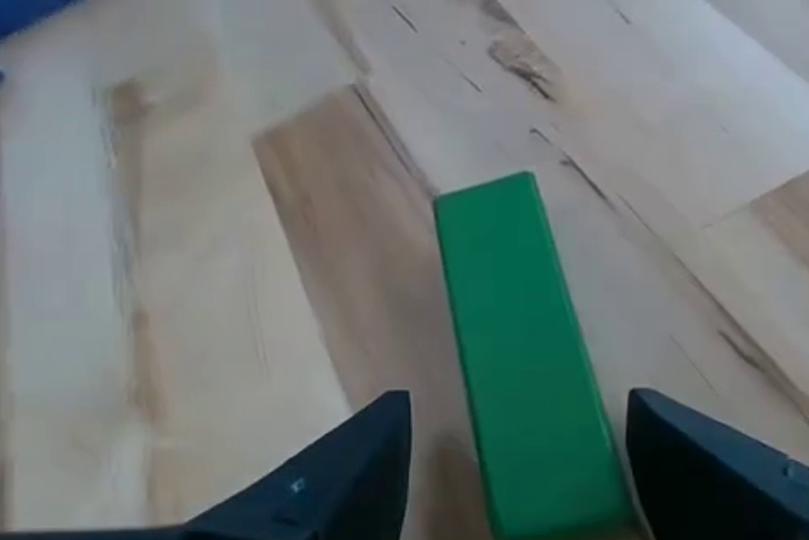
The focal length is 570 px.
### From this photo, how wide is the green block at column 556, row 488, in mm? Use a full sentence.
The real-world width of the green block at column 556, row 488 is close to 23 mm.

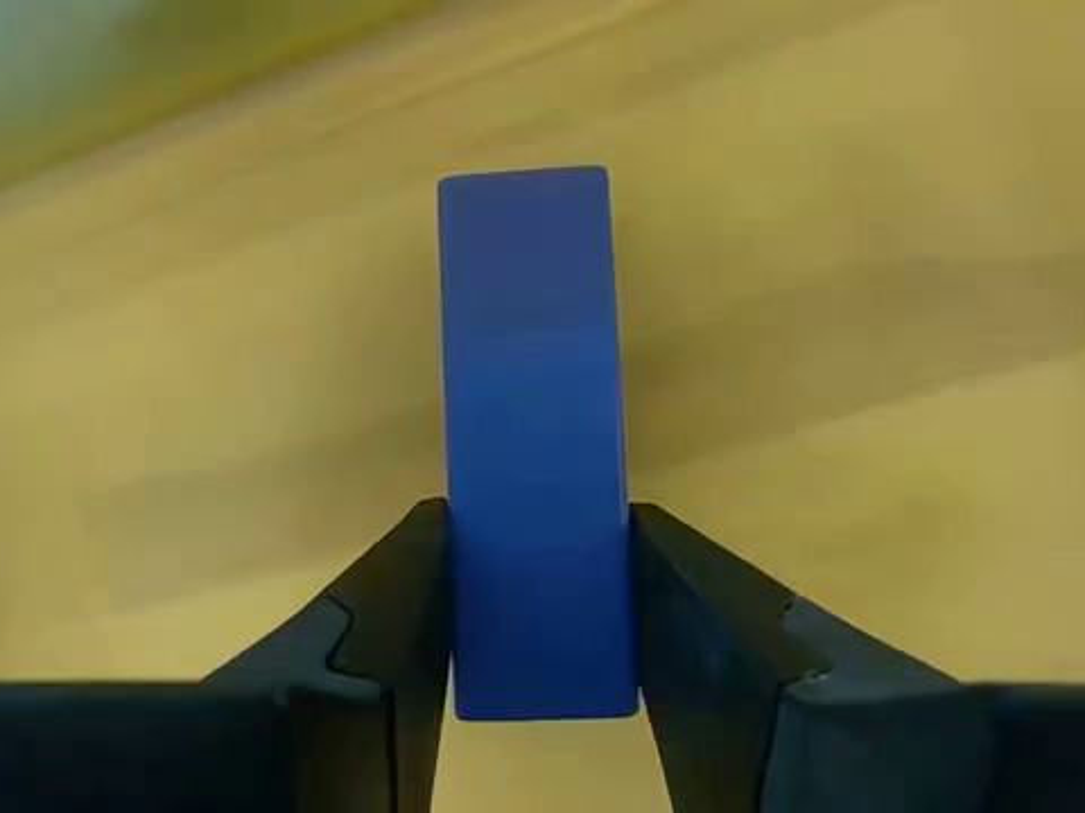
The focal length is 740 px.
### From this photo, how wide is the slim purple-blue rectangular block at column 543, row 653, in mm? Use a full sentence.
The real-world width of the slim purple-blue rectangular block at column 543, row 653 is close to 23 mm.

